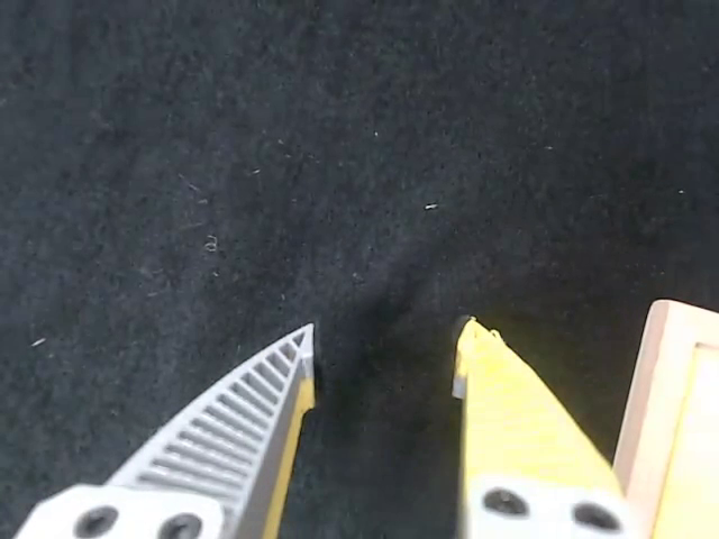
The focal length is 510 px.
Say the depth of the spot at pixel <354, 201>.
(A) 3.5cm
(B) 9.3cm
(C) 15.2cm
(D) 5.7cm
C

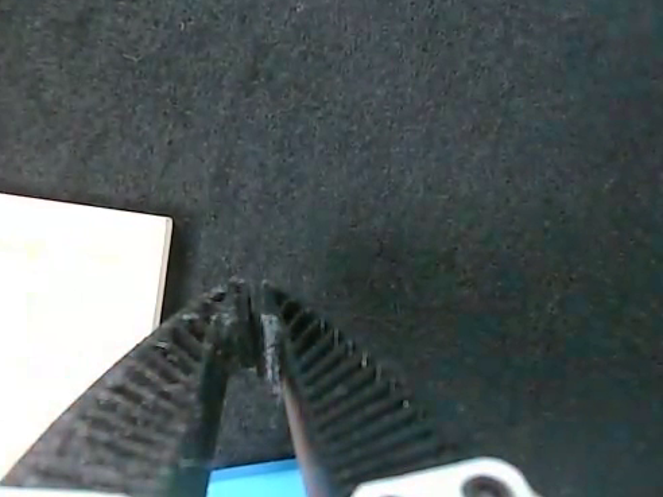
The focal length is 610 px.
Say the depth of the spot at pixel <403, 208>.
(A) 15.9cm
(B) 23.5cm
A

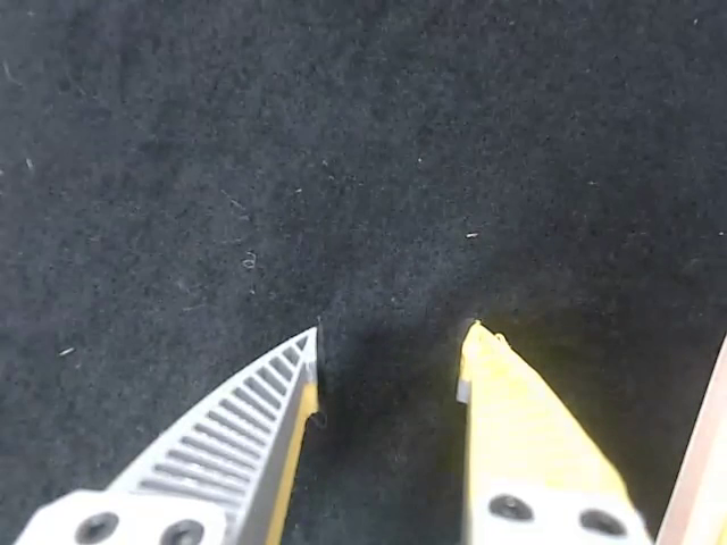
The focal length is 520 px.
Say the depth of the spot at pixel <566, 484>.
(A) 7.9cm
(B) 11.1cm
A

